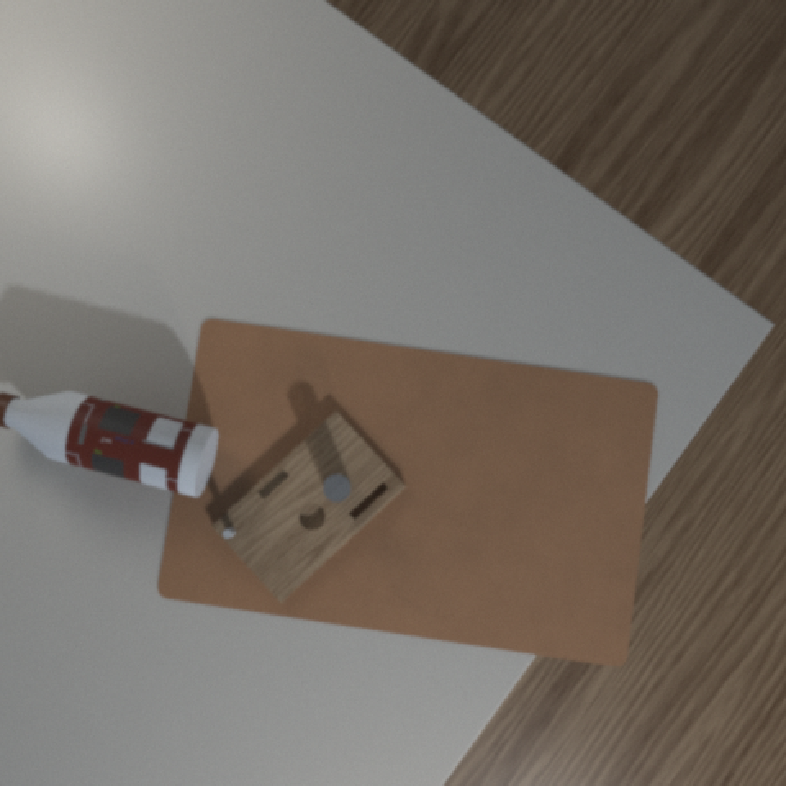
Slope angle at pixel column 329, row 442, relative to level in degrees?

Roughly 0 degrees.

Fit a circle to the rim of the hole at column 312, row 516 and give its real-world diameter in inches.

Roughly 0.9 inches.

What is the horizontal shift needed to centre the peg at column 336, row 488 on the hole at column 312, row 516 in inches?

Roughly 1.4 inches.

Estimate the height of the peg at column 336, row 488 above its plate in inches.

Roughly 1.4 inches.

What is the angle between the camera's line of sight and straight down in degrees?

Roughly 5 degrees.

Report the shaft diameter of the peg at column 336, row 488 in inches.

Roughly 0.9 inches.

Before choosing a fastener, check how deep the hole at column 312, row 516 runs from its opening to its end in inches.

Roughly 0.3 inches.

